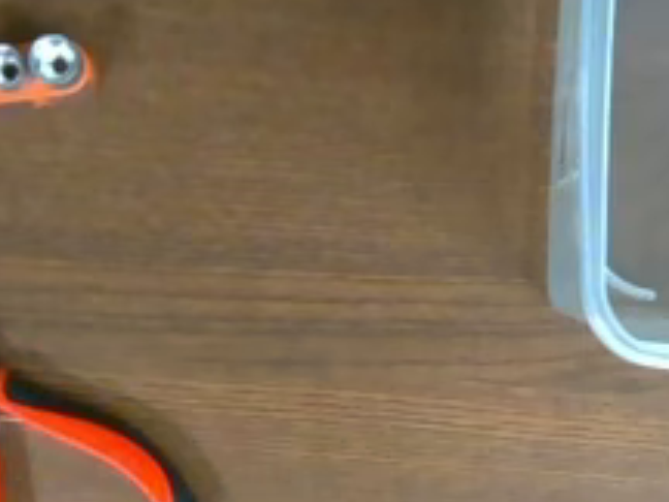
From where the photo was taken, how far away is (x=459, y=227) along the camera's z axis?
0.34 meters

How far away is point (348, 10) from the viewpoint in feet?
1.13

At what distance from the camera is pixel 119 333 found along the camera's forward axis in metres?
0.34

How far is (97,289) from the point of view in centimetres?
34.0

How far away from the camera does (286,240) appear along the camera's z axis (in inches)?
13.40

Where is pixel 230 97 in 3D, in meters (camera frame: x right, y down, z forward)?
(-0.034, -0.051, 0.344)

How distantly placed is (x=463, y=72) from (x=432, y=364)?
99 mm

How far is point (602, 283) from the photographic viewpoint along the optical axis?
24.4 centimetres

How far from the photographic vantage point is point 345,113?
1.125 ft

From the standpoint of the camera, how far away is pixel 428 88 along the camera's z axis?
1.126ft

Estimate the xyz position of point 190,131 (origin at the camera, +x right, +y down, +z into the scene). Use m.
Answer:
(-0.048, -0.040, 0.343)

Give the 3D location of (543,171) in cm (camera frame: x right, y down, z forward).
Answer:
(7.1, -2.7, 34.1)

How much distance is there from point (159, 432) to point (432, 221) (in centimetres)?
11.5

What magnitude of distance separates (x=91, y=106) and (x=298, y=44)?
2.85 inches

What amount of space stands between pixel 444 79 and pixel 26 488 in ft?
0.64

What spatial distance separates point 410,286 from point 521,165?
5.6 cm

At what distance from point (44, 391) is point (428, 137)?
154mm

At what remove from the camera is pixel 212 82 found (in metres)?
0.34
